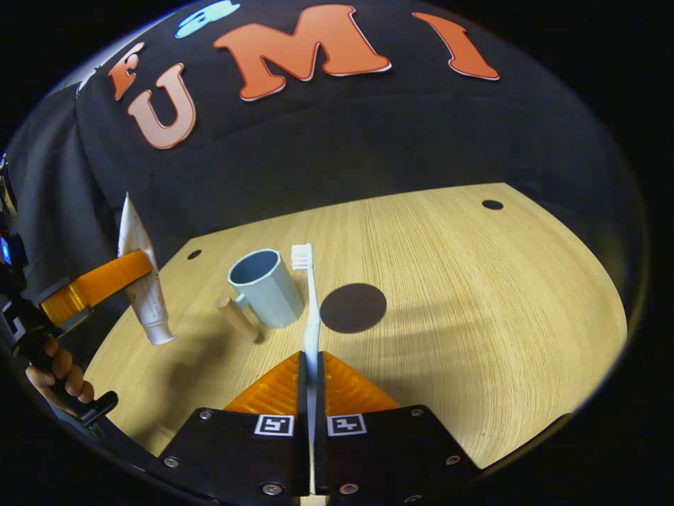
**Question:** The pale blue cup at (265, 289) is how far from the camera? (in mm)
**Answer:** 252 mm

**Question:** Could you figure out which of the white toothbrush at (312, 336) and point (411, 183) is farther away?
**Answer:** point (411, 183)

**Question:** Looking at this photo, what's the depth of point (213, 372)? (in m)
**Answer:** 0.247 m

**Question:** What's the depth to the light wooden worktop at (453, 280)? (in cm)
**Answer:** 29.4 cm

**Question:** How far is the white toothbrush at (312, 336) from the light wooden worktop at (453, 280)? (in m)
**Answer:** 0.242 m

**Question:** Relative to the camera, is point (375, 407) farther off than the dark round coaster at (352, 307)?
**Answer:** no

